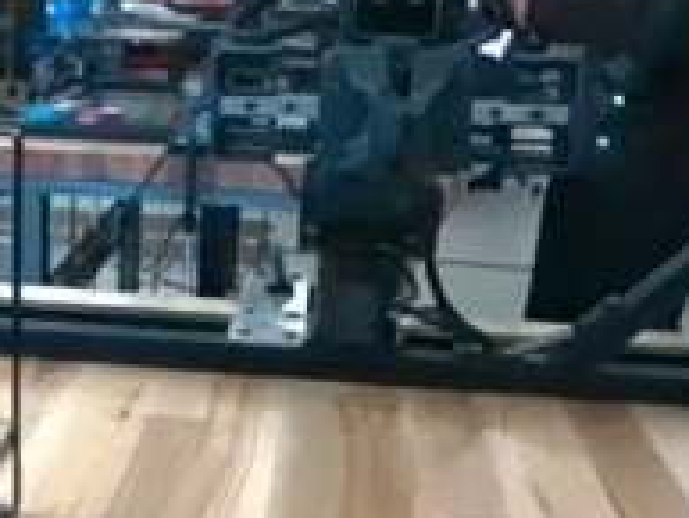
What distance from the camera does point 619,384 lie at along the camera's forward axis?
769 mm

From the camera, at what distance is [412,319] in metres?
0.807

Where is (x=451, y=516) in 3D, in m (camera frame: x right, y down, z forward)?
(0.052, 0.129, 0.573)

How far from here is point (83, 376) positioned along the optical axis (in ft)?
2.400

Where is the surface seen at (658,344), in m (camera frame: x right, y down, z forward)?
(0.215, 0.062, 0.823)

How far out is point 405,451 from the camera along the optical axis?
2.133ft

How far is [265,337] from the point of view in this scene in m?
0.770

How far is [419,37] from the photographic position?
61.5cm

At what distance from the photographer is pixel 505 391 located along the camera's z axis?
0.769m

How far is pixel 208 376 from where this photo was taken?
0.751 meters

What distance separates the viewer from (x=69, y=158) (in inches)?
74.57
